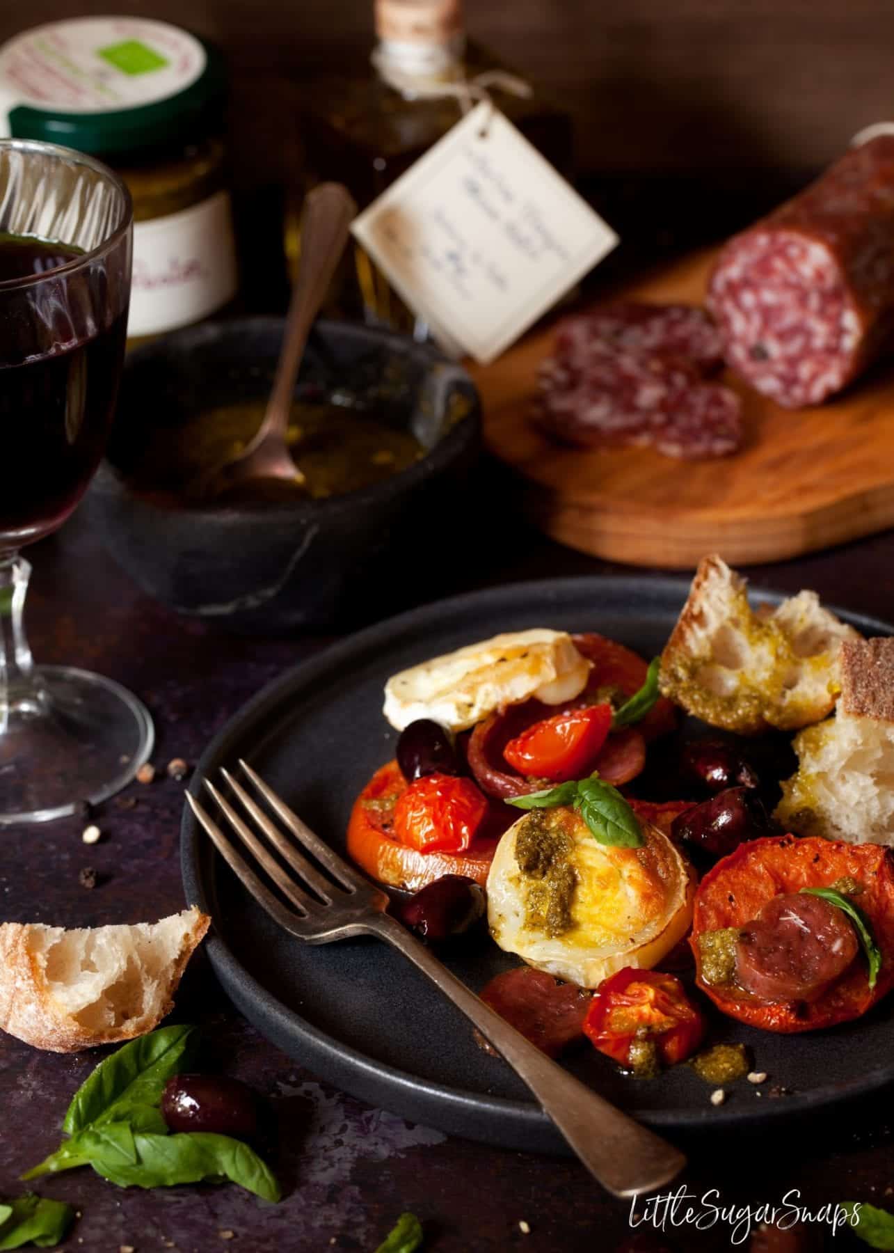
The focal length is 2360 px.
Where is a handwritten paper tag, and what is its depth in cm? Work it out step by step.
Position in the image: (481, 236)
Opposite edges: (363, 246), (604, 223)
Apparent size = √((604 - 363)² + (246 - 223)²) = 242 px
Actual size ≈ 9.6 cm
Depth = focal length · actual size / apparent size = 2360 · 9.6 / 242 = 93.6 cm
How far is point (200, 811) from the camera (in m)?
0.694
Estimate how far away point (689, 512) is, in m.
0.843
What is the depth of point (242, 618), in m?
0.798
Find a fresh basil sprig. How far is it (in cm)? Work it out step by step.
Position in the image: (140, 1127)
Opposite edges: (75, 1094), (278, 1184)
Apparent size = √((278 - 75)² + (1184 - 1094)²) = 222 px
Actual size ≈ 5.8 cm
Depth = focal length · actual size / apparent size = 2360 · 5.8 / 222 = 61.7 cm
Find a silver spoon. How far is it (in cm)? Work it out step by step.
Position in the image: (296, 333)
Opposite edges: (228, 491), (338, 183)
Apparent size = √((338 - 228)² + (491 - 183)²) = 327 px
Actual size ≈ 11.9 cm
Depth = focal length · actual size / apparent size = 2360 · 11.9 / 327 = 85.9 cm
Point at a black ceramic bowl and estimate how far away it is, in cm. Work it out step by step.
Position in the image: (297, 532)
Opposite edges: (101, 532), (477, 413)
Apparent size = √((477 - 101)² + (532 - 413)²) = 394 px
Actual size ≈ 13.2 cm
Depth = focal length · actual size / apparent size = 2360 · 13.2 / 394 = 79.1 cm
